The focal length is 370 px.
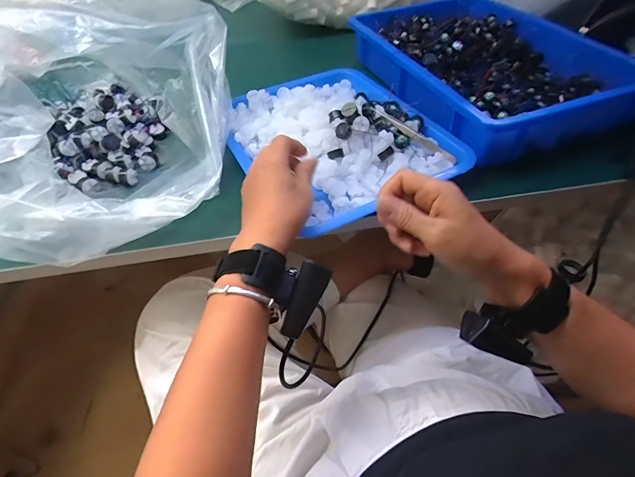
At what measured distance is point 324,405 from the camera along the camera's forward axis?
0.454 meters

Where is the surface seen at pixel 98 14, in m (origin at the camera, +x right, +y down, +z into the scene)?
(-0.239, -0.245, 0.405)

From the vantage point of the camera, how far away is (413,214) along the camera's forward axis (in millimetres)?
314

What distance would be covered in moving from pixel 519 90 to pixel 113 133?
0.604m

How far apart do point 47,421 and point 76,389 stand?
0.100m

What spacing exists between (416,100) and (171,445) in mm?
475

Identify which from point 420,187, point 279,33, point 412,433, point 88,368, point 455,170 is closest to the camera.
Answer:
point 420,187

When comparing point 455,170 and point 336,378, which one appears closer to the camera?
point 455,170

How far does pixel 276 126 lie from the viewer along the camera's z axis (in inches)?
19.83

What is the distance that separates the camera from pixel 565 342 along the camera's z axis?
0.323 m

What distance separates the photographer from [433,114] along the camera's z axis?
47.3 cm

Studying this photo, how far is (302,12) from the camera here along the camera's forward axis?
0.729m

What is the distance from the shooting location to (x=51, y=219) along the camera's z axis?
0.352 meters

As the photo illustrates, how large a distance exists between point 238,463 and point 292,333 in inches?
4.14

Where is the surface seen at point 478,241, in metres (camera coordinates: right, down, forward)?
(0.136, 0.003, 0.304)

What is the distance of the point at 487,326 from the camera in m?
0.334

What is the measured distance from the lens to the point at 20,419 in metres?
1.068

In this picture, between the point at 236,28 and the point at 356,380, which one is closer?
the point at 356,380

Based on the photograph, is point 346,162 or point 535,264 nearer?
point 535,264

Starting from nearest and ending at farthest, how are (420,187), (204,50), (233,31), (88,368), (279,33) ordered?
1. (420,187)
2. (204,50)
3. (279,33)
4. (233,31)
5. (88,368)

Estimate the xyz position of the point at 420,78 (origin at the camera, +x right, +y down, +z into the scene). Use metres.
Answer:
(0.140, -0.217, 0.485)

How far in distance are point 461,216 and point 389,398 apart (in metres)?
0.236

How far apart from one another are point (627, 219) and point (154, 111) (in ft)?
2.692
